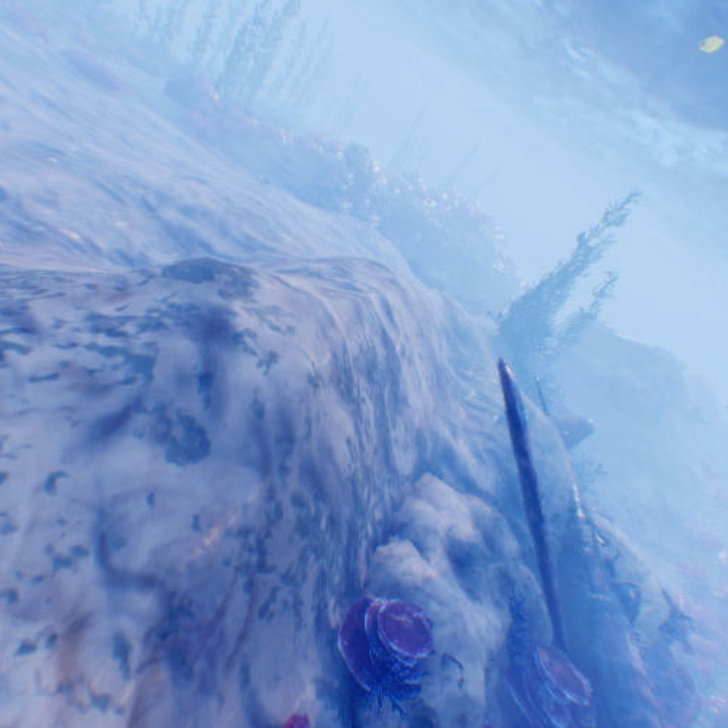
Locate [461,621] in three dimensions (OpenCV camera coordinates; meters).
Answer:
(1.39, 3.66, 6.90)

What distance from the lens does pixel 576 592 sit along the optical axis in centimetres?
1012

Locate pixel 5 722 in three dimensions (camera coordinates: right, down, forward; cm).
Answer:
(-231, 229, 314)

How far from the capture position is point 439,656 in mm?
6396

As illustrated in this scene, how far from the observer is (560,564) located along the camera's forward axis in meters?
10.9

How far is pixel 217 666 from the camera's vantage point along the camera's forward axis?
4.43 m

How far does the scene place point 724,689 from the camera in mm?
14358

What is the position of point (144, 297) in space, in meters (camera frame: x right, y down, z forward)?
(-2.33, -0.72, 4.90)

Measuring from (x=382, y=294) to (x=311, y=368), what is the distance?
3.69 metres

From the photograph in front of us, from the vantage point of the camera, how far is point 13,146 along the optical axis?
10.6 meters

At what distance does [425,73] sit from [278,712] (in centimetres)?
7154

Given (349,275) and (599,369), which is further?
(599,369)

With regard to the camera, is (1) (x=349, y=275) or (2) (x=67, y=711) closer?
(2) (x=67, y=711)

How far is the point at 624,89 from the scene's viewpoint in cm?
2058

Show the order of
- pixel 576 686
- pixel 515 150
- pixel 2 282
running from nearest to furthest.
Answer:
pixel 2 282, pixel 576 686, pixel 515 150

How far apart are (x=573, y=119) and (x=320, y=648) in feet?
118

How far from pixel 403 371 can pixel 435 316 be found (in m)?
4.18

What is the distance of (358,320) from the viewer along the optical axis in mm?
7356

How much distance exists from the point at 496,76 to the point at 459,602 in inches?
1541

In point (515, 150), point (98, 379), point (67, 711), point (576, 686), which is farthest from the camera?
point (515, 150)

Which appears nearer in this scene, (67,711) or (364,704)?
(67,711)

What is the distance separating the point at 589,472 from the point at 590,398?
7982mm

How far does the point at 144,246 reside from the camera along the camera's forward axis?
1005 cm
